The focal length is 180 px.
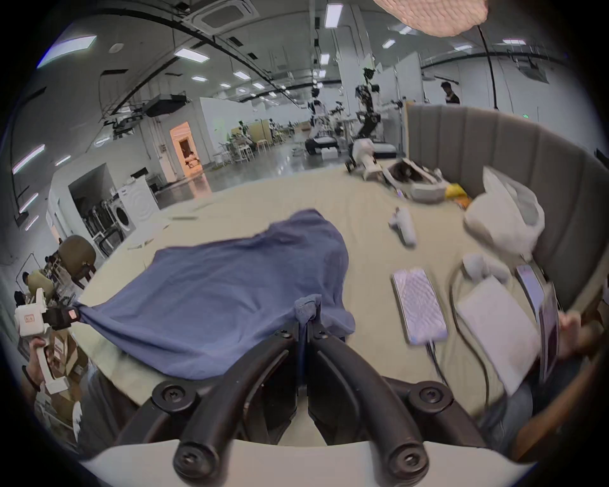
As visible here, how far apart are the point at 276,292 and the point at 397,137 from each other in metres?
3.815

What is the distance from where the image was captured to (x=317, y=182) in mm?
802

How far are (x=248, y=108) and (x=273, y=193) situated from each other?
743.0 cm

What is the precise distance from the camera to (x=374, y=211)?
20.46 inches

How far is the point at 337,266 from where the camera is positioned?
0.352m

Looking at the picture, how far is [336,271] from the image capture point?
344 millimetres

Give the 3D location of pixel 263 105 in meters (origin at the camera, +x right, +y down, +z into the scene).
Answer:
(-1.631, -5.509, 5.701)

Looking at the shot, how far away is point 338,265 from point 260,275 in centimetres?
16.6

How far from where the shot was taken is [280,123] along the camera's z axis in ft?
19.585

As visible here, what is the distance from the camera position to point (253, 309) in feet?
0.961

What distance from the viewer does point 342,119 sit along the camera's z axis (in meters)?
2.978

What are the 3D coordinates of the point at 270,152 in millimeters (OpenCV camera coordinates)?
(-1090, -2902, 5210)

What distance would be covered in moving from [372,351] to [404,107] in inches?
46.77

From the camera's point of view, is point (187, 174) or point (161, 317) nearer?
point (161, 317)

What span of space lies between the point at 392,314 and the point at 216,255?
0.448m

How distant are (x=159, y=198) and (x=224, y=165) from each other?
8.073 feet

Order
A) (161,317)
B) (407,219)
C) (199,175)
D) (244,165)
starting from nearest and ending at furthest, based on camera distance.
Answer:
(161,317), (407,219), (244,165), (199,175)

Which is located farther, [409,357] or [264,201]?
[264,201]

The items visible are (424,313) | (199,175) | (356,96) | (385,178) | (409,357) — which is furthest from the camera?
(199,175)

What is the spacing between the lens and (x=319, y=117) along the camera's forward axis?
123.84 inches

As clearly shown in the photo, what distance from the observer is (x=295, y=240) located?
0.433 meters

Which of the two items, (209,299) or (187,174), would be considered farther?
(187,174)

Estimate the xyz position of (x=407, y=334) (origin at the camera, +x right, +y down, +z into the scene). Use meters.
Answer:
(0.156, 0.138, 0.224)
